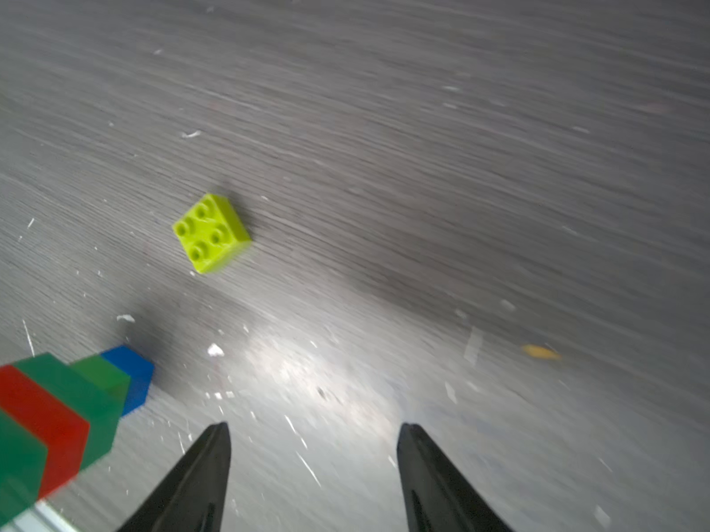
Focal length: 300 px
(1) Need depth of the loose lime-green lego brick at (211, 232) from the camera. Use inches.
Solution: Its depth is about 6.4 in.
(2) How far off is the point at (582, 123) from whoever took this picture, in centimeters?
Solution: Maybe 14.9 cm.
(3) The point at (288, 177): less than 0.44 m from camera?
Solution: Yes
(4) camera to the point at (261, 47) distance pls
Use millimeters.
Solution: The depth is 173 mm.
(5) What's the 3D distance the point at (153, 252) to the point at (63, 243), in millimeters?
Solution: Around 90 mm, point to point.
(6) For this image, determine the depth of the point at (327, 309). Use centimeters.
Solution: About 17.5 cm.
